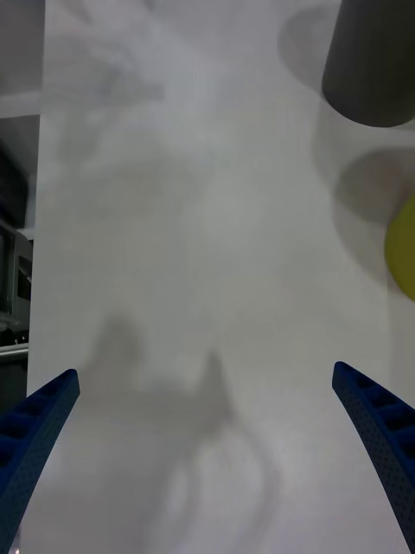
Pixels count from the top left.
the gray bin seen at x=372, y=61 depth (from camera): 40.6 cm.
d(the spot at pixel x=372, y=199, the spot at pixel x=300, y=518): 37.6 cm.
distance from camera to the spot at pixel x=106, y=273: 39.5 cm.
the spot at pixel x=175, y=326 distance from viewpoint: 37.5 cm.
